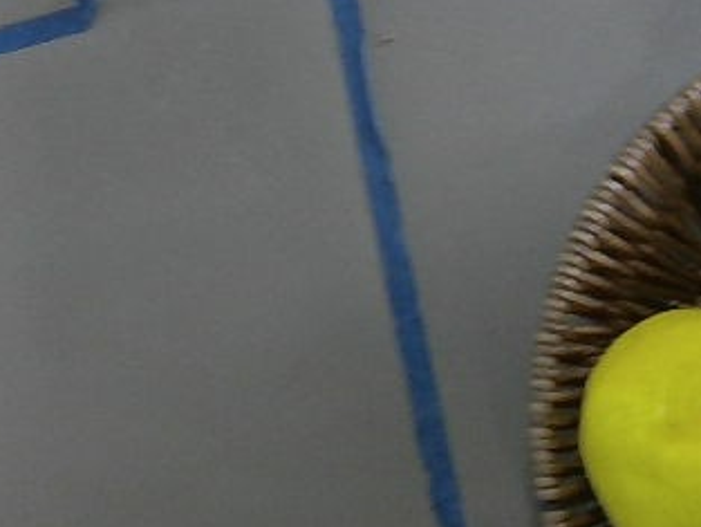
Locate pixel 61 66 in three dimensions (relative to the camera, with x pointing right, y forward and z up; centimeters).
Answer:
(-10.3, 36.9, 7.0)

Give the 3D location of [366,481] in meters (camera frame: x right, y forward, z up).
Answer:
(0.005, 0.337, -0.070)

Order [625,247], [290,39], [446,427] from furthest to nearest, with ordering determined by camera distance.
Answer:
[290,39]
[446,427]
[625,247]

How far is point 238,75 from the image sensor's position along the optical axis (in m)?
0.36

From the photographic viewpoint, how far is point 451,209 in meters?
0.34

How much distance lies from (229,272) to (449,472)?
0.10 meters

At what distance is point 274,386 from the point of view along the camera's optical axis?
345 millimetres

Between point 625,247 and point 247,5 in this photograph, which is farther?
point 247,5

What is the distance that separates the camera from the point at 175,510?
347 mm

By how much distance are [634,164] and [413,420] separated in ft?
0.36

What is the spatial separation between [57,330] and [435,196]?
13.8 centimetres

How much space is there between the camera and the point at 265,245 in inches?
13.79

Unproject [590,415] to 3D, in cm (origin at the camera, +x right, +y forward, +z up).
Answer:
(6.2, 26.7, -3.9)

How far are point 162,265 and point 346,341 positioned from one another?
6.9cm

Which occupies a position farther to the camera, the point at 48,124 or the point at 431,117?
the point at 48,124

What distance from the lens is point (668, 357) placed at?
254mm

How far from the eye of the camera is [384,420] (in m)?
0.34

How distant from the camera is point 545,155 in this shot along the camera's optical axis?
0.34 meters

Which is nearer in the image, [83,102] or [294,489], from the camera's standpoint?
[294,489]

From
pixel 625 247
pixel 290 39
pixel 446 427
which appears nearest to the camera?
pixel 625 247

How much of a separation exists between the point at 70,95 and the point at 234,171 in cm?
6.7

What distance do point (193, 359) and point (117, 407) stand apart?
0.03 m

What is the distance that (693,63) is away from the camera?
1.090ft
